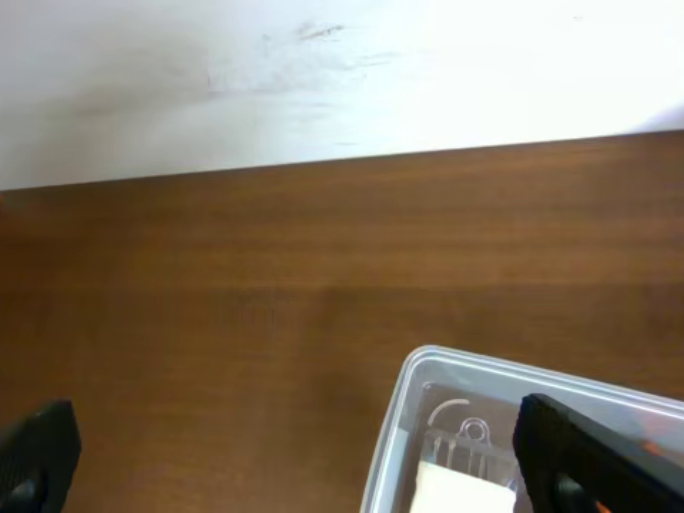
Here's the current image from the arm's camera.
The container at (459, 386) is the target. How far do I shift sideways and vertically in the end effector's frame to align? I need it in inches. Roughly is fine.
5 inches right; 8 inches down
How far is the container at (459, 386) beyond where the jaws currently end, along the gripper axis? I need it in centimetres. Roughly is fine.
around 23 centimetres
